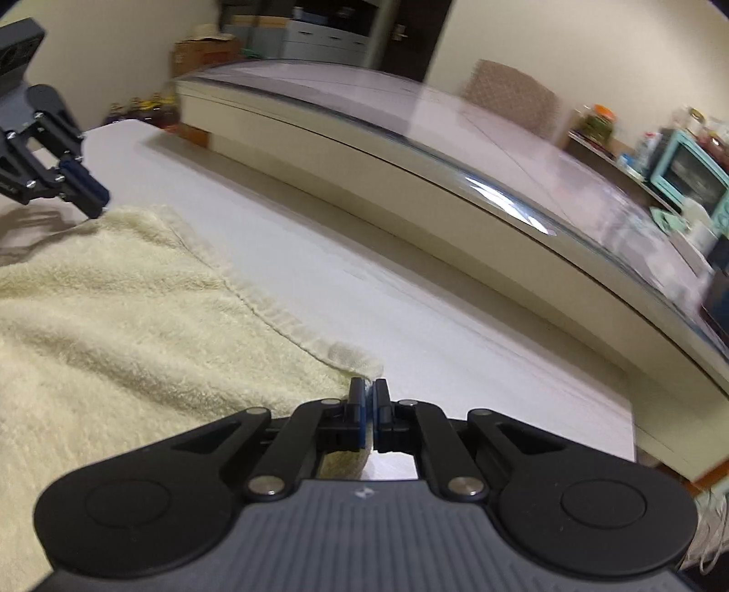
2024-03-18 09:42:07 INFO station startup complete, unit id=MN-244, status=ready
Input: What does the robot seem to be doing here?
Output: It seems to be handling a pale yellow cloth on a white table, perhaps to fold or spread it.
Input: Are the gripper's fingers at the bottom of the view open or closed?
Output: Closed, or very nearly so
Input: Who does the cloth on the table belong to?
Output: I can't tell from the photo who owns the cloth.
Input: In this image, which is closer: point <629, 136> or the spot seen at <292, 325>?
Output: The spot seen at <292, 325>
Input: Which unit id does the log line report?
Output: MN-244
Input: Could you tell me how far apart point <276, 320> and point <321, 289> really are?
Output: 6.6 cm
